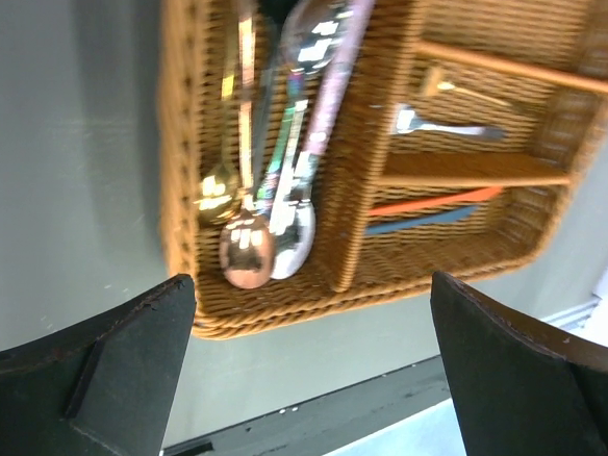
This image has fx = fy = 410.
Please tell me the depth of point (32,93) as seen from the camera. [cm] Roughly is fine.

about 20 cm

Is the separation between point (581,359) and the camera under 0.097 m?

yes

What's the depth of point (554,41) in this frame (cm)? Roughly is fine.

about 36 cm

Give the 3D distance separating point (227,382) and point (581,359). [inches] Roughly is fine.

about 14 in

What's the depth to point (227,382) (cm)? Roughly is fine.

about 38 cm

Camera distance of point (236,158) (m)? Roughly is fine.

about 0.27 m

